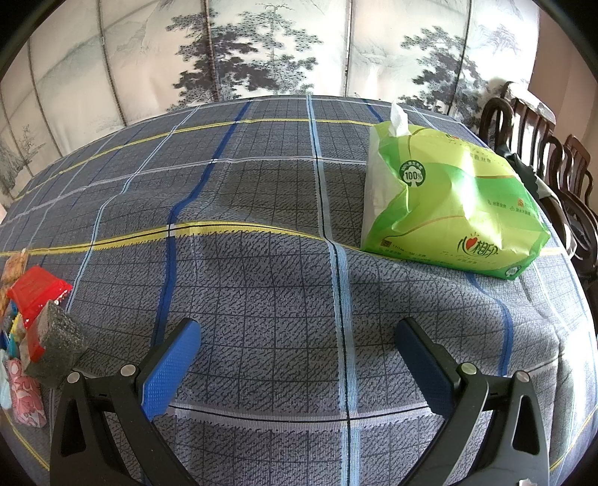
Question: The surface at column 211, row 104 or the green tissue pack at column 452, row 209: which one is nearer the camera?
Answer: The green tissue pack at column 452, row 209

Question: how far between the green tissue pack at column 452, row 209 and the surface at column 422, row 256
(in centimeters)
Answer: 3.5 cm

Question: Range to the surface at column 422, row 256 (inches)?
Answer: 4.9 in

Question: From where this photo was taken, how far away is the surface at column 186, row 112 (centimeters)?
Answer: 33.1 cm

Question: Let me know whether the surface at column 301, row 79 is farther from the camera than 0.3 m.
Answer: Yep

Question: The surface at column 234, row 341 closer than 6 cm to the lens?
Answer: Nope

